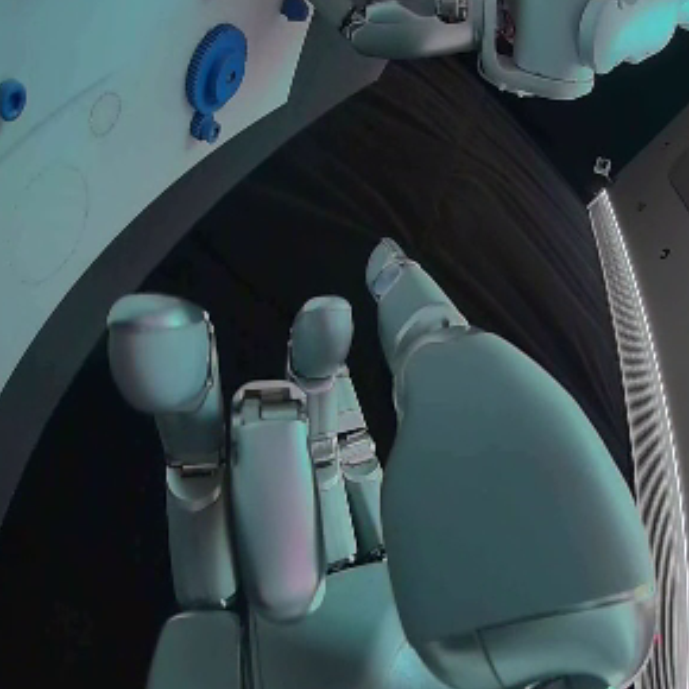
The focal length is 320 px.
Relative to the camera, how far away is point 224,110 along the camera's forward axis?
0.275 meters

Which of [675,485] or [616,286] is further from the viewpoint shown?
[616,286]

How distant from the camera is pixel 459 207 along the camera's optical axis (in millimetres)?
1195

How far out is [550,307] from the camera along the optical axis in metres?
1.215

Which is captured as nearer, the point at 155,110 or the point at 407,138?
the point at 155,110

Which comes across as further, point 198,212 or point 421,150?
point 421,150

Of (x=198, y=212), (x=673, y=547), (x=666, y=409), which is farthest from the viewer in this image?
(x=666, y=409)

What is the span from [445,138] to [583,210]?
5.629ft

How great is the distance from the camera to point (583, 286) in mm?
1490

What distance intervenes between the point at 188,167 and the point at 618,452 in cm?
161.5

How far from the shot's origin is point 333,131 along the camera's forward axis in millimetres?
1028

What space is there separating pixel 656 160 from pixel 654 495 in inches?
90.62

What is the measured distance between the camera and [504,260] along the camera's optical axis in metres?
1.190

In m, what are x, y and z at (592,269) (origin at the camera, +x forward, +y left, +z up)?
(1.683, -1.625, 0.439)

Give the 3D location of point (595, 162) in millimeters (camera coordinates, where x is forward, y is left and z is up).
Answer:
(2101, -2144, 1375)

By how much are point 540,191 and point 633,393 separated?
119.4 centimetres

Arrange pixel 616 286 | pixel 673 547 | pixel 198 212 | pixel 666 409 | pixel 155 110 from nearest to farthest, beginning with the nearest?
pixel 155 110, pixel 198 212, pixel 673 547, pixel 666 409, pixel 616 286

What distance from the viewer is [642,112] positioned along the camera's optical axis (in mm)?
1709

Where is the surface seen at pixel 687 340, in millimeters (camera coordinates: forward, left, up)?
(1006, -1727, 55)

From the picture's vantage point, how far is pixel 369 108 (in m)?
1.213

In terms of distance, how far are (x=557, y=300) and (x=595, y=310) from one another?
0.475 m

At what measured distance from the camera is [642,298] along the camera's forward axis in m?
1.394

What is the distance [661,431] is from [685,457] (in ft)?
0.548
